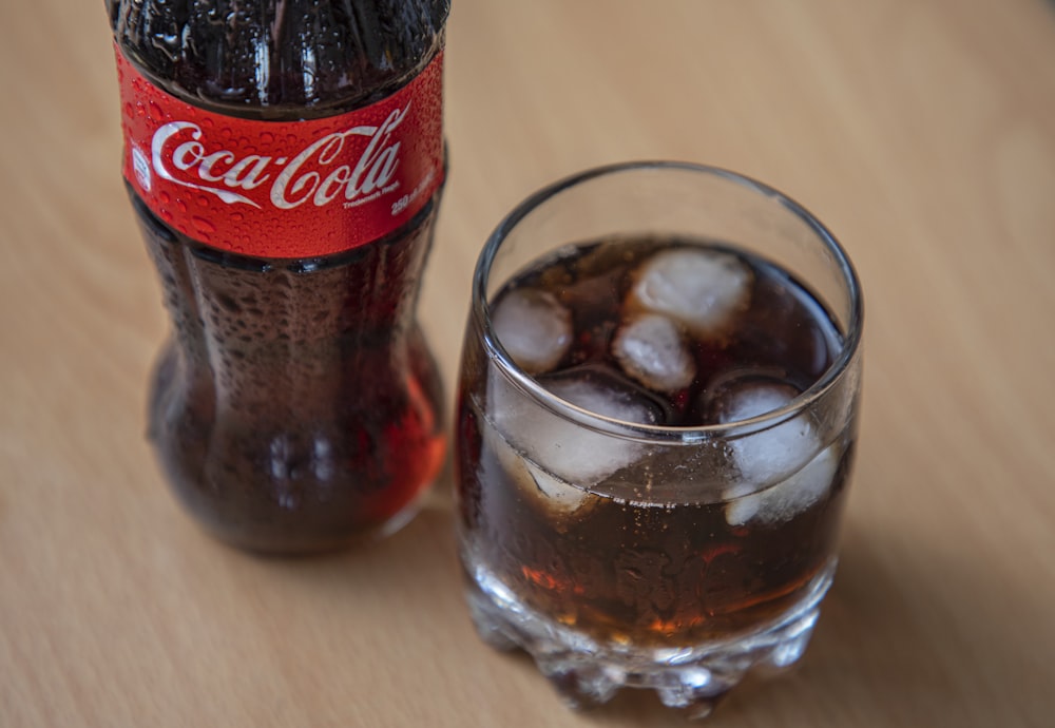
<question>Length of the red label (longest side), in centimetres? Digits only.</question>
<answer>6.1</answer>
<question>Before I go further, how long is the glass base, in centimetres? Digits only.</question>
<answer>6.9</answer>
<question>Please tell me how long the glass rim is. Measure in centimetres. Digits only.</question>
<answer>7.7</answer>
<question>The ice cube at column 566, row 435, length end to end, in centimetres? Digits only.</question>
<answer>3.3</answer>
